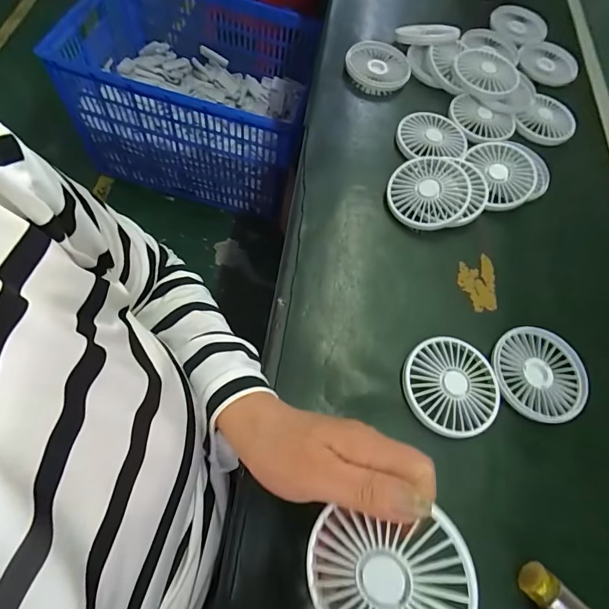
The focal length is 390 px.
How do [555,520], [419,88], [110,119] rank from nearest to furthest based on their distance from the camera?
[555,520] < [419,88] < [110,119]

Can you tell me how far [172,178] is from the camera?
3.943ft

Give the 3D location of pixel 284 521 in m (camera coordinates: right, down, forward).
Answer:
(-0.016, 0.172, 0.309)

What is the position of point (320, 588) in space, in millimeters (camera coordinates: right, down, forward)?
(9, 158, 216)

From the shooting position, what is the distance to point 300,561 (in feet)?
0.985

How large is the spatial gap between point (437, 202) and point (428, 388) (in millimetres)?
208

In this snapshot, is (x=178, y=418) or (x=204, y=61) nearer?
(x=178, y=418)

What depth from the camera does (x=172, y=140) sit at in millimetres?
1054

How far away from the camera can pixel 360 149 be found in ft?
1.585

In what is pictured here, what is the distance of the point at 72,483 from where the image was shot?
17.3 cm

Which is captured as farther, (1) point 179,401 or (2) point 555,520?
(2) point 555,520

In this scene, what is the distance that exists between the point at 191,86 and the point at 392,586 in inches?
55.61

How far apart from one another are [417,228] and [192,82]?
1.141 metres

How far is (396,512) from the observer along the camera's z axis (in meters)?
0.200

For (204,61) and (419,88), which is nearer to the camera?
(419,88)

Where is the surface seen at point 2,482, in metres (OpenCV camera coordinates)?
(-0.116, 0.068, 0.149)

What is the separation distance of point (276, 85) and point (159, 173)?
1.556ft

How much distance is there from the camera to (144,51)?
1.216 metres

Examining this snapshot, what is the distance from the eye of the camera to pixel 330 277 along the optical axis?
394 mm

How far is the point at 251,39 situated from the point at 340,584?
139.6 centimetres

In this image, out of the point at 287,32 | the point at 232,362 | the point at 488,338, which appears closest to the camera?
the point at 232,362

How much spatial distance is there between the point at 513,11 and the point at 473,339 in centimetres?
61.4

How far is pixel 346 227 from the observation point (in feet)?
1.411
